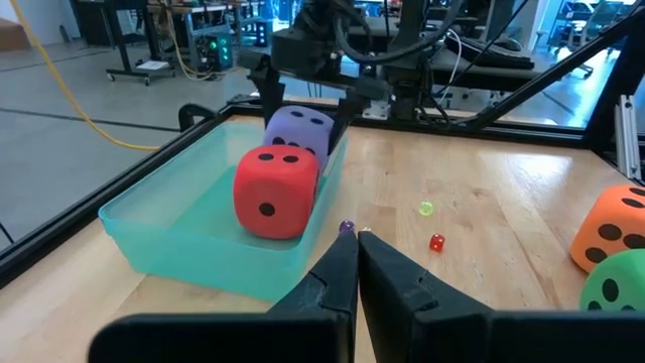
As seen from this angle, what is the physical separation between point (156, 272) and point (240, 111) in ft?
1.530

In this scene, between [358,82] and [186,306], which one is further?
[358,82]

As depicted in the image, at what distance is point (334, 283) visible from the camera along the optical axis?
7.0 cm

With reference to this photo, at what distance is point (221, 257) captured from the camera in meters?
0.265

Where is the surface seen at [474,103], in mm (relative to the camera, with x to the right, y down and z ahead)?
(452, -248, 985)

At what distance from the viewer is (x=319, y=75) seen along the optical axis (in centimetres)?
35.8

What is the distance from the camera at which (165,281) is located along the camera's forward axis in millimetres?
303

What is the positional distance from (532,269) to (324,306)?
35.5cm

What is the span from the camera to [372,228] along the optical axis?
386mm

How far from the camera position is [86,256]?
32.7 cm

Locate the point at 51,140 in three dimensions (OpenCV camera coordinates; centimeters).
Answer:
(-221.9, -36.3, 262.4)

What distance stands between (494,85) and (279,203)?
86.4 centimetres

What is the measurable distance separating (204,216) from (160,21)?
5.091 m

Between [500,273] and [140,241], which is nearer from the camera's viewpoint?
[140,241]

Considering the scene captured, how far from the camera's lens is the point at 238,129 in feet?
1.549

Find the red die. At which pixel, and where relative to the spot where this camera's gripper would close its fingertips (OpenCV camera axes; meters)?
(276,192), offset (-0.056, -0.013, 0.199)

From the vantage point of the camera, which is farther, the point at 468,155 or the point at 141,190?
the point at 468,155

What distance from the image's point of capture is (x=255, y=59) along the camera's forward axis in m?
0.367
